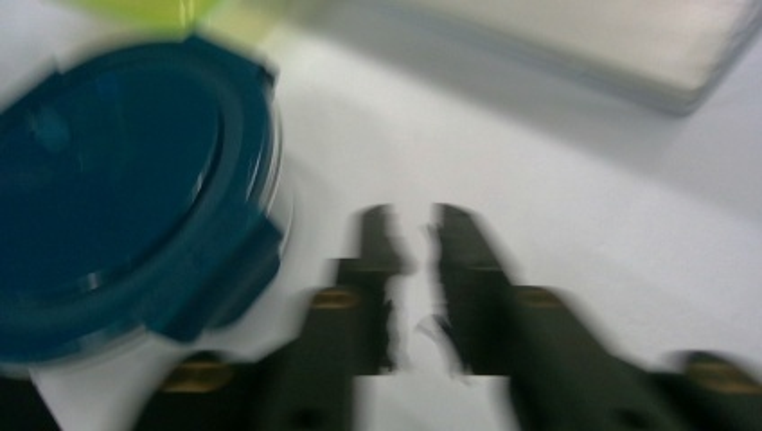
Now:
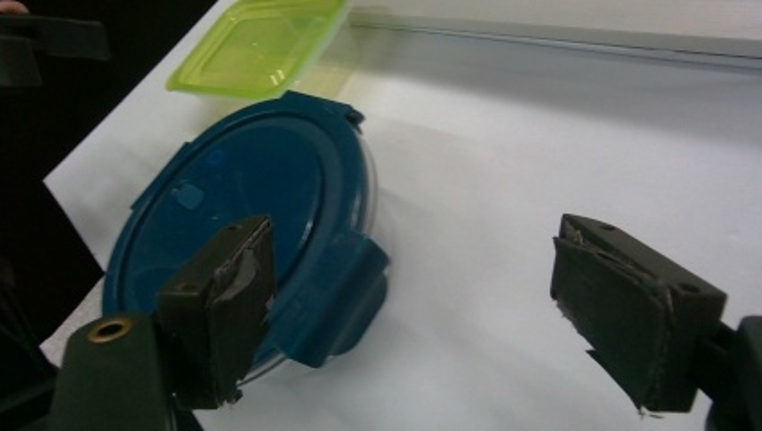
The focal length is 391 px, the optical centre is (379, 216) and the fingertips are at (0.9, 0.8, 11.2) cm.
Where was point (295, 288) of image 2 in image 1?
[170, 256]
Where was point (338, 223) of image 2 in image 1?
[232, 188]
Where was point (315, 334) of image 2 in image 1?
[188, 309]
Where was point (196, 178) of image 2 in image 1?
[64, 117]
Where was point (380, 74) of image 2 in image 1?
[308, 32]
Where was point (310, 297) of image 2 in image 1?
[185, 270]
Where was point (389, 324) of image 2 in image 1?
[279, 296]
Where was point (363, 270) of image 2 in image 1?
[251, 247]
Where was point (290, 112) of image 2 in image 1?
[191, 61]
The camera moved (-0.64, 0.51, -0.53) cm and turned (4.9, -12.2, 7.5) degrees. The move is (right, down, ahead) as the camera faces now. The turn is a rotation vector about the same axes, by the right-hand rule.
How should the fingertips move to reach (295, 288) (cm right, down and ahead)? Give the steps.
Match in image 1: (170, 256)
Lens distortion: small
Corrected for the turn = (170, 256) rotated by (-4.9, 12.2, -7.5) degrees = (274, 306)
Shift in x = 274 - 295 = -21 px
Pixels from centre = 274 - 379 = -105 px
Depth = (focal length * move right - pixels from centre * move ahead) / shift = (391 * (-0.64) - (-105) * (-0.53)) / (-21) = (-250.24 - 55.65) / (-21) = -305.89 / (-21) = 14.6 cm
Right of the camera = (x - centre x) * depth / focal length = (295 - 379) * 14.6 / 391 = -3.1 cm
Down from the camera = (y - centre y) * depth / focal length = (288 - 216) * 14.6 / 391 = 2.7 cm
Offset = (right, down, depth) - fingertips = (-3.1, 2.7, 14.6) - (0.9, 0.8, 11.2) = (-4.0, 1.9, 3.4) cm
Between the fingers? no
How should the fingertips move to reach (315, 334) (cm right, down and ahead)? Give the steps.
Match in image 1: (188, 309)
Lens distortion: small
Corrected for the turn = (188, 309) rotated by (-4.9, 12.2, -7.5) degrees = (294, 355)
Shift in x = 294 - 315 = -21 px
Pixels from centre = 294 - 379 = -85 px
Depth = (focal length * move right - pixels from centre * move ahead) / shift = (391 * (-0.64) - (-85) * (-0.53)) / (-21) = (-250.24 - 45.05) / (-21) = -295.29 / (-21) = 14.1 cm
Right of the camera = (x - centre x) * depth / focal length = (315 - 379) * 14.1 / 391 = -2.3 cm
Down from the camera = (y - centre y) * depth / focal length = (334 - 216) * 14.1 / 391 = 4.3 cm
Offset = (right, down, depth) - fingertips = (-2.3, 4.3, 14.1) - (0.9, 0.8, 11.2) = (-3.2, 3.5, 2.9) cm
Between the fingers? no
